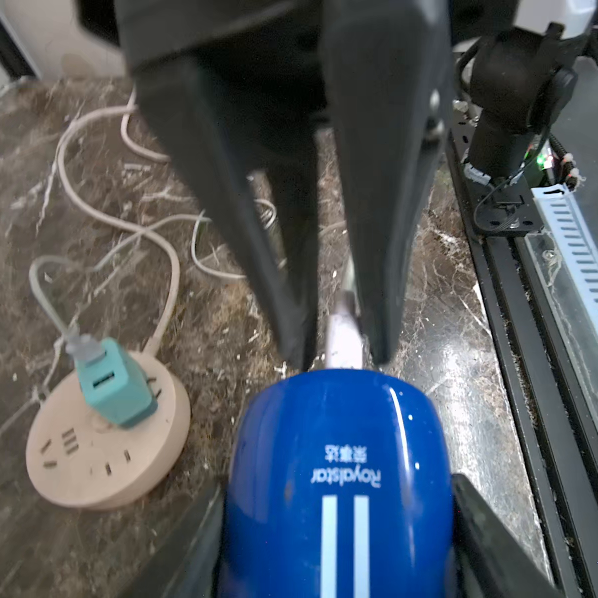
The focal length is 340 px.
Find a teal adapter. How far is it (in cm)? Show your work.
Position in the image: (112, 380)
Edge pixels: (93, 357), (140, 421)
Size in pixels = sqrt((140 - 93)^2 + (421 - 357)^2) = 79 px
Physical size ≈ 5.0 cm
Depth = focal length * physical size / size in pixels = 340 * 5.0 / 79 = 21.5 cm
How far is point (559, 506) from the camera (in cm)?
23.8
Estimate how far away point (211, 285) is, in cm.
33.8
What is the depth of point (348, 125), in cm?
6.9
